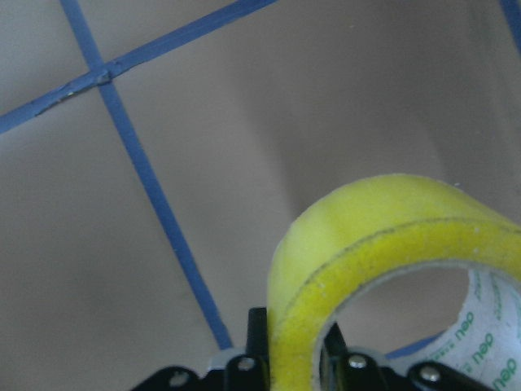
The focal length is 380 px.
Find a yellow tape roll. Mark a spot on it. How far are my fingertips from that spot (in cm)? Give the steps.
Where the fingertips would meet: at (290, 332), depth: about 16.0 cm
Yellow tape roll: at (378, 226), depth: about 11.5 cm
Ahead = object depth - fingertip depth = 11.5 - 16.0 = -4.5 cm
Right of the fingertips: about 2.4 cm
Down from the fingertips: about -4.9 cm
Straight-line distance = sqrt(ahead^2 + right^2 + down^2) = sqrt((-4.5)^2 + 2.4^2 + (-4.9)^2) = 7.1 cm
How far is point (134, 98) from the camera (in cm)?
22.5
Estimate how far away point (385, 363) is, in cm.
11.8
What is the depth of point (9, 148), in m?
0.234
